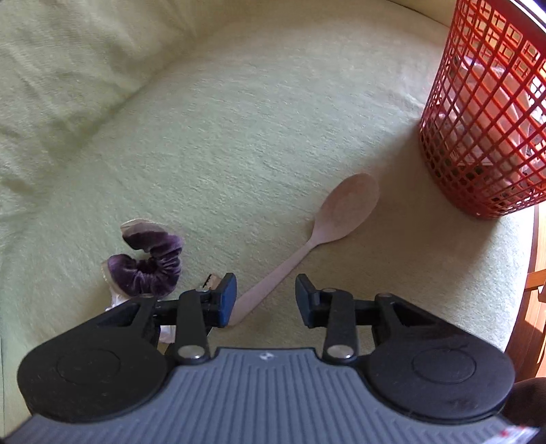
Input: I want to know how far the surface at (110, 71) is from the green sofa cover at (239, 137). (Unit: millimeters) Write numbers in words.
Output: One hundred seventy-five millimetres.
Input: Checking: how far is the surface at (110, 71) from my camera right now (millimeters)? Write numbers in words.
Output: Two hundred five millimetres.
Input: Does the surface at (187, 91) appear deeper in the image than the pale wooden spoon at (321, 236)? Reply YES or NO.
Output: YES.
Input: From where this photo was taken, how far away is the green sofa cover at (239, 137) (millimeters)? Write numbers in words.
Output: Two hundred twenty-seven millimetres.
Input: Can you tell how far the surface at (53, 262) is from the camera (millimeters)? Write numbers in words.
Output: Two hundred five millimetres.
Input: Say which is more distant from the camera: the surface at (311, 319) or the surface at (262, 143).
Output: The surface at (262, 143).
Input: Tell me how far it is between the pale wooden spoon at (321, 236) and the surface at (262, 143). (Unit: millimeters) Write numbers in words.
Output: Ninety-nine millimetres.
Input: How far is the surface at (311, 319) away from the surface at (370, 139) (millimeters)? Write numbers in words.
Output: One hundred eighty-three millimetres.
